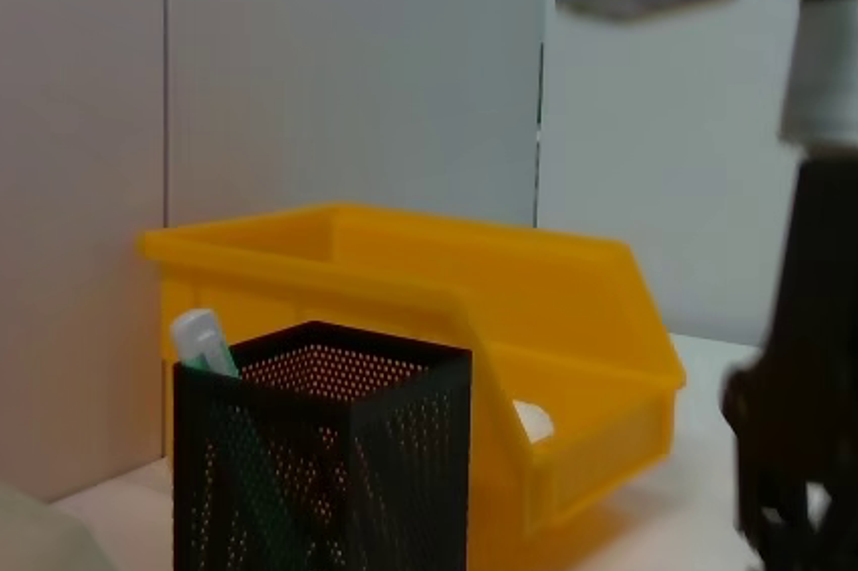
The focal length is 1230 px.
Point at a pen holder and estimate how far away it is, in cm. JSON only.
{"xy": [324, 461], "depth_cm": 37.1}
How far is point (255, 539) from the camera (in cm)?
38.6
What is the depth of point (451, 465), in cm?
41.7
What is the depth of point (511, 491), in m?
0.469
